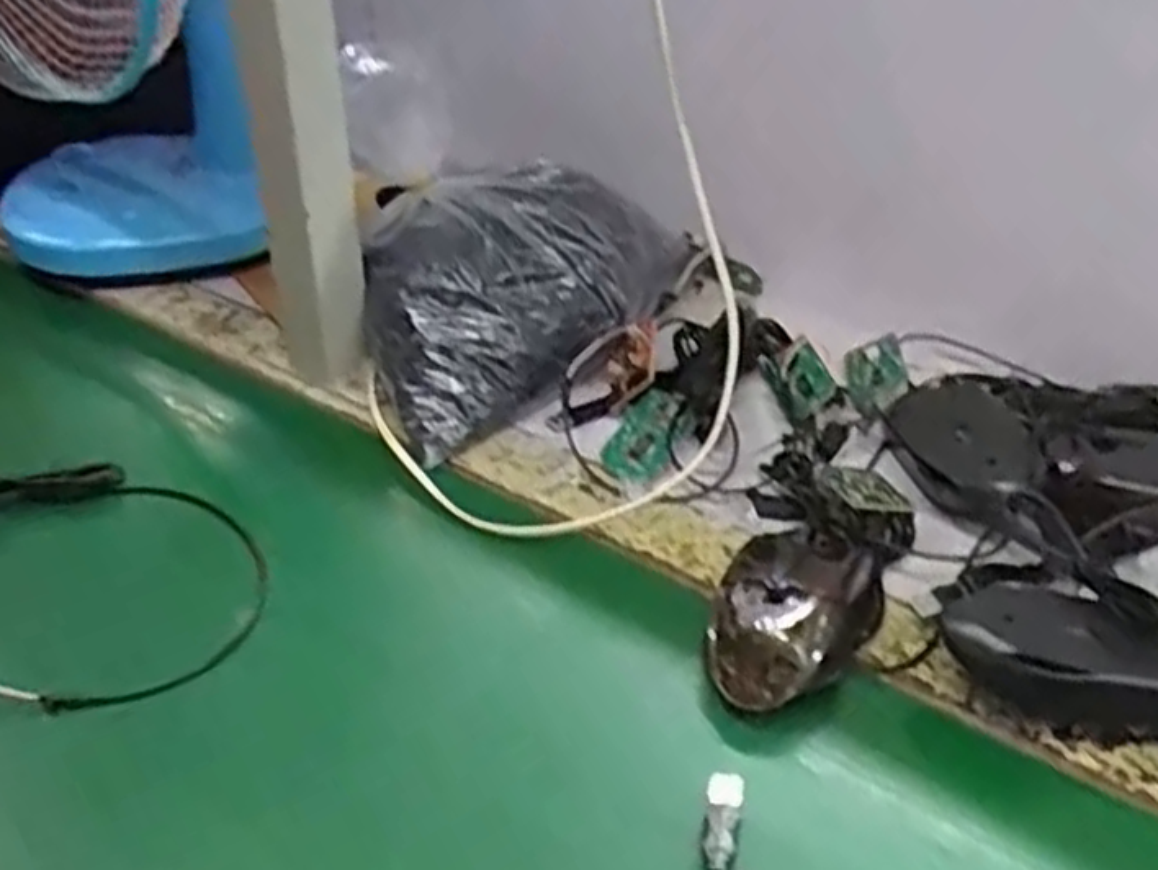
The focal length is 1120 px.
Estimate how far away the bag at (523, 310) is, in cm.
69.7
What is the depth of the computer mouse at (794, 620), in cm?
52.2
